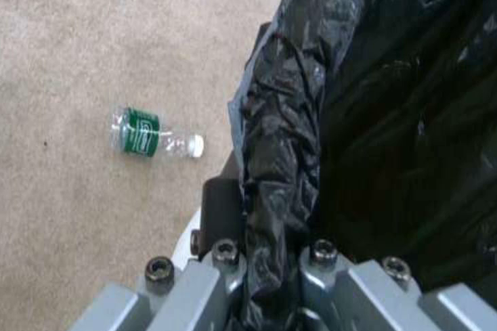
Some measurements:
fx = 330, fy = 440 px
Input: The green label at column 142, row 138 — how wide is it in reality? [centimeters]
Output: 5.0 cm
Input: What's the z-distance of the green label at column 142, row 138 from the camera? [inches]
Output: 21.5 in
